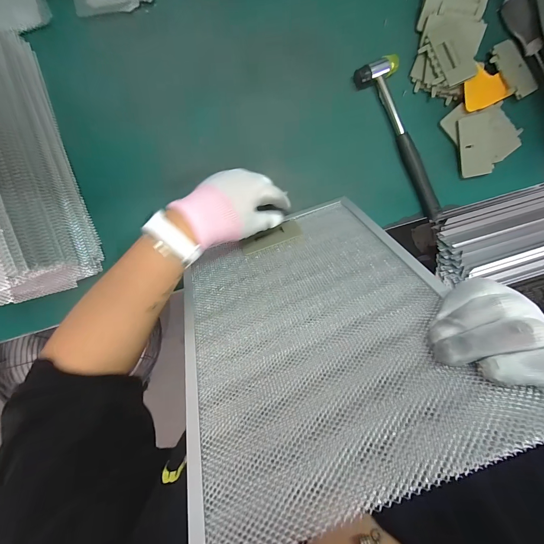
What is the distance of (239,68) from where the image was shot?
15.99 inches

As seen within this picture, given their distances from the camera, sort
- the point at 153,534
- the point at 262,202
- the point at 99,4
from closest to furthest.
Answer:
the point at 153,534 < the point at 262,202 < the point at 99,4

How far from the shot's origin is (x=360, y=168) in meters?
0.447

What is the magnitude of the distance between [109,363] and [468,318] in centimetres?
31.6

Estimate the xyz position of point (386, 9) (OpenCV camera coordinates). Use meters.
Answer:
(0.170, -0.388, 0.416)

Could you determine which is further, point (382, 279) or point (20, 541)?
point (382, 279)

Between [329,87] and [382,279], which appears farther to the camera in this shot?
[329,87]

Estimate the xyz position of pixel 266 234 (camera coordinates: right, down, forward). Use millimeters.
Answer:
(-8, -55, 406)

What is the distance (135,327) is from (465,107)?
0.530 m

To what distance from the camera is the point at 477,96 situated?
1.338ft

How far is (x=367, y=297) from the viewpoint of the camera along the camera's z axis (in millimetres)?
278

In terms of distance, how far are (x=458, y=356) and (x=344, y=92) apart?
39.7cm

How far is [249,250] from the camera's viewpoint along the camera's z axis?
38.6 cm

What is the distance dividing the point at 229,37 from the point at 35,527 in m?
0.553

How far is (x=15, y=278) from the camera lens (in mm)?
288

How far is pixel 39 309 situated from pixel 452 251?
788 millimetres

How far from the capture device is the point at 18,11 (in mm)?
406

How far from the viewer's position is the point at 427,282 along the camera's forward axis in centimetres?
26.7

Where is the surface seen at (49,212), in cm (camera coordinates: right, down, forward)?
(-27.9, -7.5, 35.2)

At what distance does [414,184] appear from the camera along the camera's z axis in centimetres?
42.8

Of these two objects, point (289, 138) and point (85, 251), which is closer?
point (85, 251)

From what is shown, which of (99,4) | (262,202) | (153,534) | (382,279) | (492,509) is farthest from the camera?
(99,4)

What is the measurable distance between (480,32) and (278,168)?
1.121 ft
